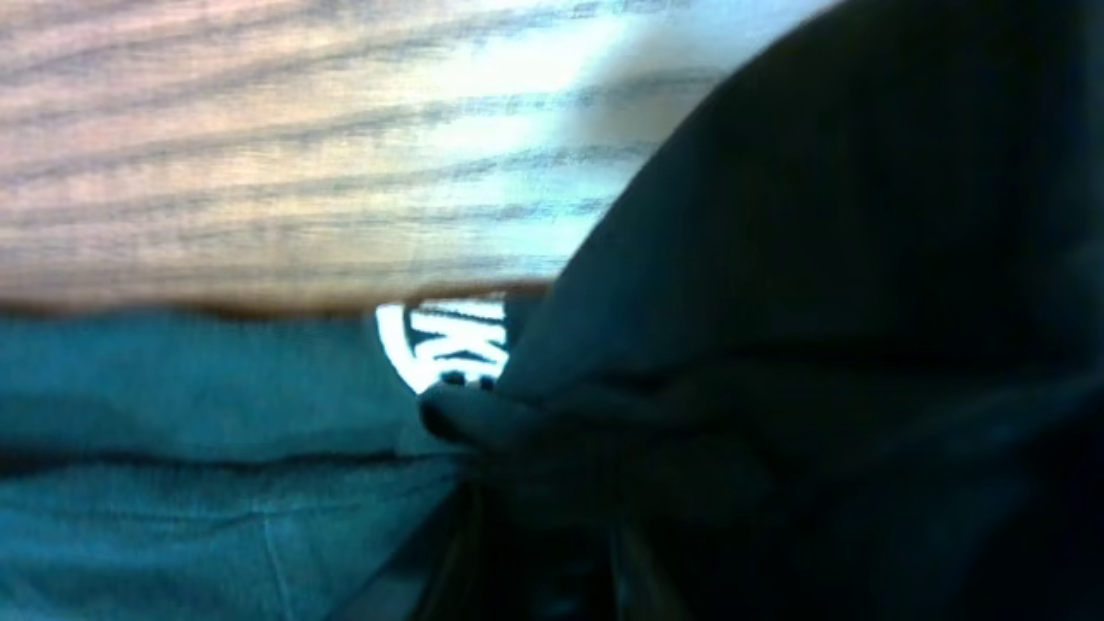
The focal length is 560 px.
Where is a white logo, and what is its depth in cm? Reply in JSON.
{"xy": [451, 342], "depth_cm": 10.0}
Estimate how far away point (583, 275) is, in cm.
9.2
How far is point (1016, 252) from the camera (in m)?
0.076
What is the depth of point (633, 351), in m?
0.091
